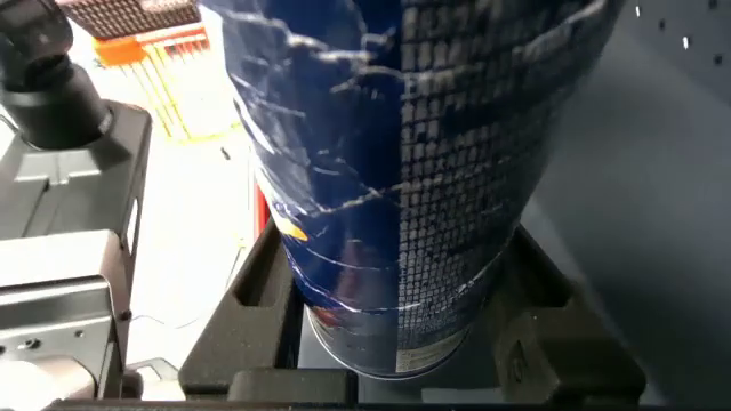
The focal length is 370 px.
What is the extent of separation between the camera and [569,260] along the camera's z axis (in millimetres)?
187

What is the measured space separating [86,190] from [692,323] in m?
0.485

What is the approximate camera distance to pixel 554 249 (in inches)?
7.56

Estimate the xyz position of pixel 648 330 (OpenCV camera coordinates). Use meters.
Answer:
(0.126, 0.056, 0.164)

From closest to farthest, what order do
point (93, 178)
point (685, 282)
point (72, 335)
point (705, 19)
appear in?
point (685, 282) < point (705, 19) < point (72, 335) < point (93, 178)

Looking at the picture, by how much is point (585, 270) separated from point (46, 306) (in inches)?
15.26

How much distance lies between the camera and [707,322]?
16.3 centimetres

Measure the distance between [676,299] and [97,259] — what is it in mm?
401

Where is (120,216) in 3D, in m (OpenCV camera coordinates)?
(-0.238, 0.011, 0.363)

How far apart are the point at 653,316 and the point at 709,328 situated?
21mm

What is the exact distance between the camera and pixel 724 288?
0.171m

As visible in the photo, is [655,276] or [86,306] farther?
[86,306]

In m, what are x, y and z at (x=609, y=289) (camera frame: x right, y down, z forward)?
(0.118, 0.041, 0.178)

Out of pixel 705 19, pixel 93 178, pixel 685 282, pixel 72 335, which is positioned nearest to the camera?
pixel 685 282

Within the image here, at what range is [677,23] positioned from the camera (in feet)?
0.822

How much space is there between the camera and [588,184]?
8.49 inches

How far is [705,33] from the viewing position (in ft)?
0.775

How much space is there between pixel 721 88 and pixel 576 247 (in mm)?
151

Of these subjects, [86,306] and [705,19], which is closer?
[705,19]

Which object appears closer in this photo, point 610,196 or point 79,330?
point 610,196

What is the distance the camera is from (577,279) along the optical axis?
18.4cm

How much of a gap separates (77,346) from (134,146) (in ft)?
0.731

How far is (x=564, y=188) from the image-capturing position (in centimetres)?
21.5
